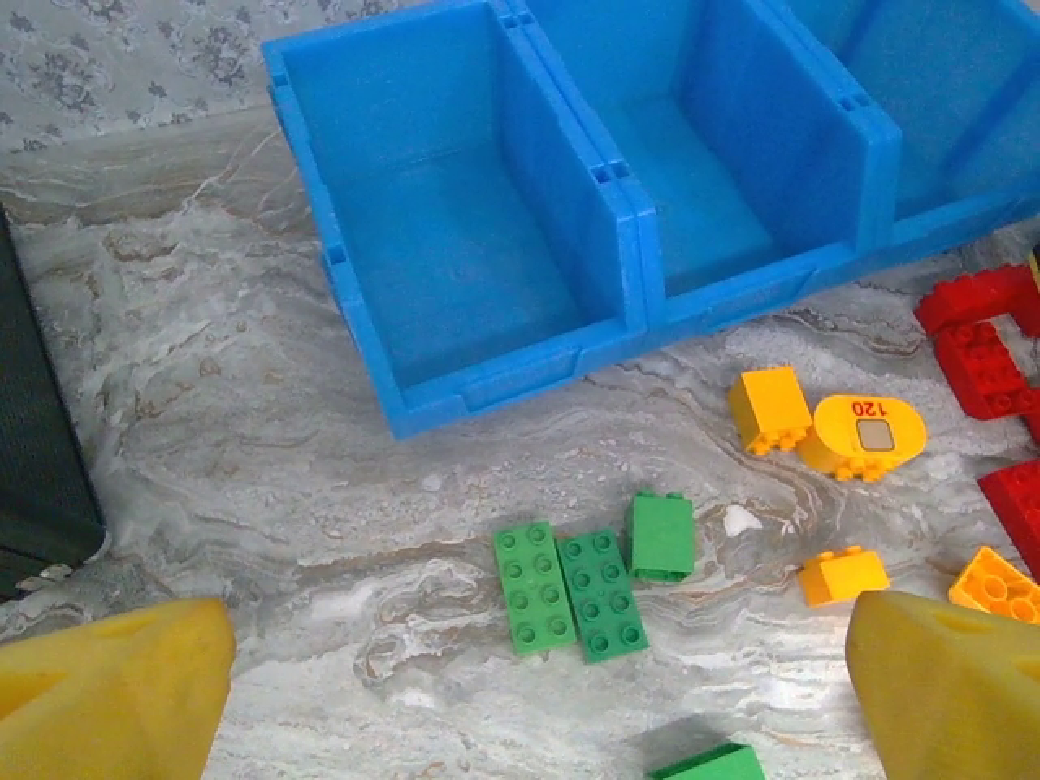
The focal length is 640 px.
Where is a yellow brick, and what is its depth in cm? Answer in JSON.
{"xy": [767, 402], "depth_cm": 36.7}
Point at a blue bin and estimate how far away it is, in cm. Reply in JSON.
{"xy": [478, 228], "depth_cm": 45.5}
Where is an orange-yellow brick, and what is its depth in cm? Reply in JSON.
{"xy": [832, 577], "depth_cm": 32.4}
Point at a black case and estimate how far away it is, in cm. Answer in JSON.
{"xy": [52, 524], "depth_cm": 30.3}
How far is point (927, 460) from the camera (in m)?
0.384
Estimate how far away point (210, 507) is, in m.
0.370
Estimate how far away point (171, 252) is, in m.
0.451
